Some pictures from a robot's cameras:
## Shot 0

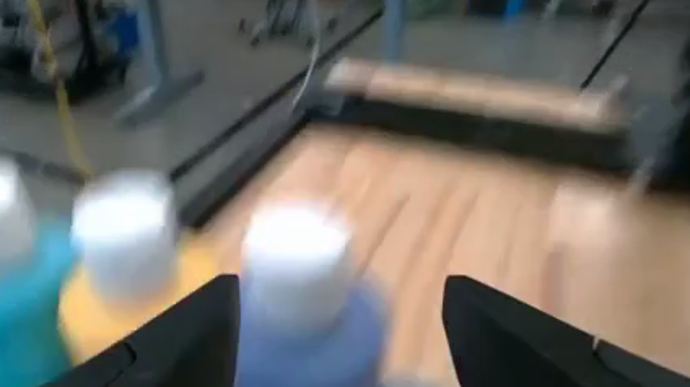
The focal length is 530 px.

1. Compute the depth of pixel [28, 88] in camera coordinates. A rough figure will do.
Roughly 2.5 m.
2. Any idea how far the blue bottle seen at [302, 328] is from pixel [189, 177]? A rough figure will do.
Roughly 2.0 m.
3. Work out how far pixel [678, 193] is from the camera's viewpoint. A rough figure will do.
Roughly 0.5 m.
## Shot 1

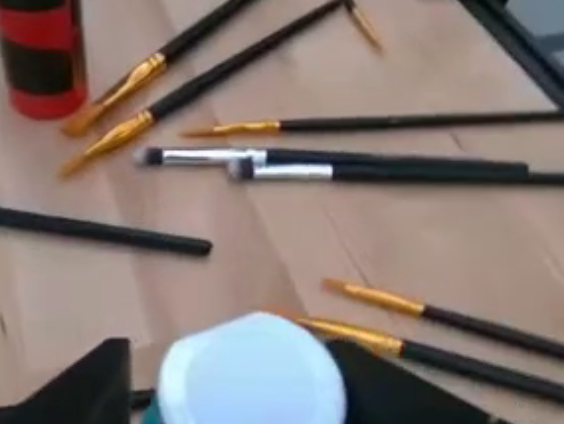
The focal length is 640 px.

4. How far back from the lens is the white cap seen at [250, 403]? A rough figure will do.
Roughly 0.1 m.
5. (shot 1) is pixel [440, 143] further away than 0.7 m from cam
No.
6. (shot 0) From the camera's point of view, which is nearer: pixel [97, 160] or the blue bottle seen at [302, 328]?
The blue bottle seen at [302, 328].
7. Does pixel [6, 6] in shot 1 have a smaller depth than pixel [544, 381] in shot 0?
No.
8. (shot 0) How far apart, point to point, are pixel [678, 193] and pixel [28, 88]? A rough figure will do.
Roughly 2.9 m.
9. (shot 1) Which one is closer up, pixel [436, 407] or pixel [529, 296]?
Pixel [436, 407].
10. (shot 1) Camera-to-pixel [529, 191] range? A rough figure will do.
Roughly 0.3 m.
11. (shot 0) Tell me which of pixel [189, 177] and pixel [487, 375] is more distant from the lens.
Pixel [189, 177].
